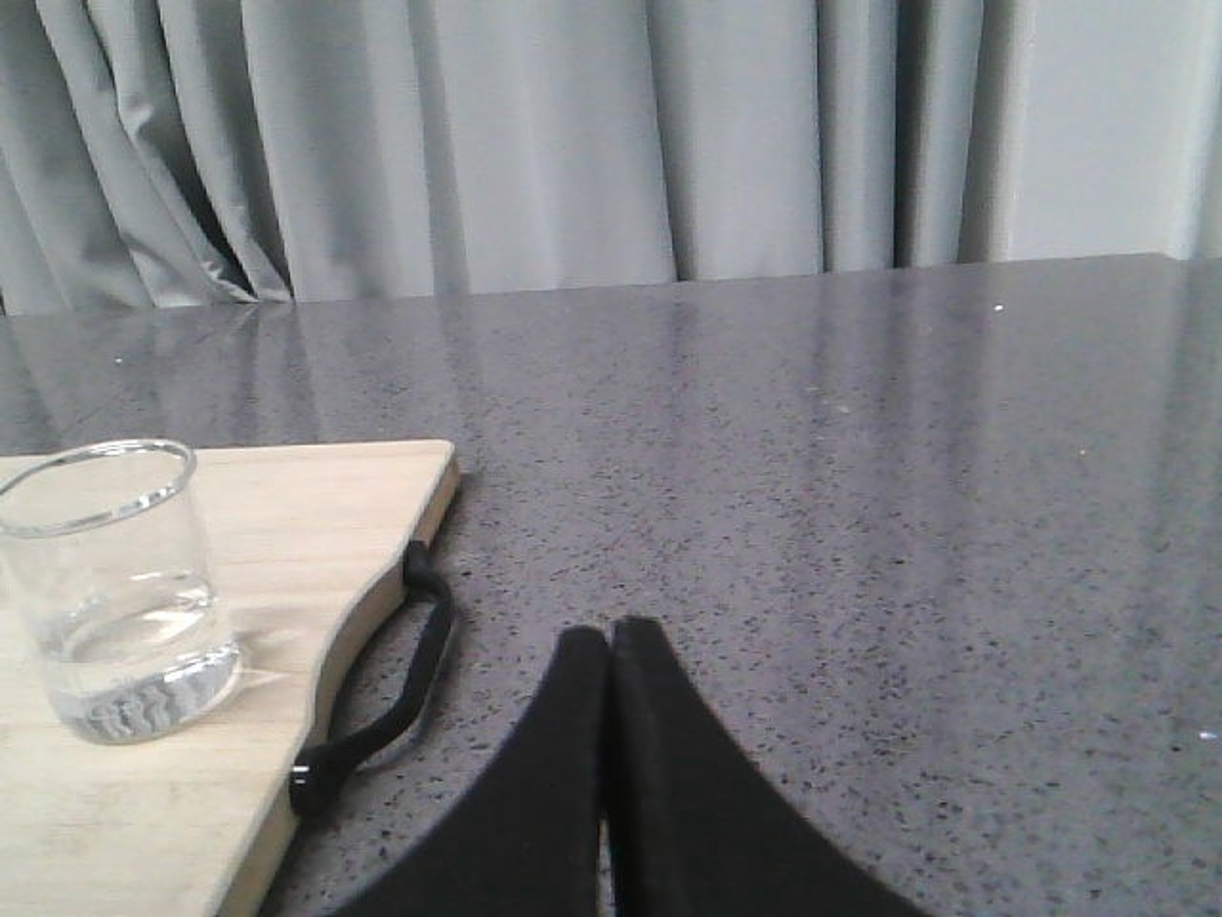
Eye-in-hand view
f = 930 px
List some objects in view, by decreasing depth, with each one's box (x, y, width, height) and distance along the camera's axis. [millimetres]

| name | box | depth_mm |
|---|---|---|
| gray curtain | [0, 0, 1222, 313] | 662 |
| wooden tray | [0, 441, 458, 476] | 319 |
| clear glass cup | [0, 439, 241, 304] | 217 |

